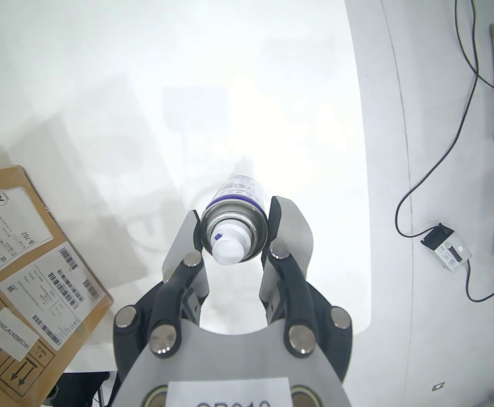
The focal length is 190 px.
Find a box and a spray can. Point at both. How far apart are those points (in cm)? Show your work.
Box: pixel (54, 301), depth ≈ 20.6 cm
Spray can: pixel (234, 221), depth ≈ 9.7 cm
Difference across the image ≈ 24.3 cm
Depth difference = 20.6 − 9.7 = 10.9 cm
Total distance = √(difference across the image² + depth difference²) = √(24.3² + 10.9²) = 26.6 cm
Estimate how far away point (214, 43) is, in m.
0.164
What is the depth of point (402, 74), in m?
0.646
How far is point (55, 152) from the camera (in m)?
0.201
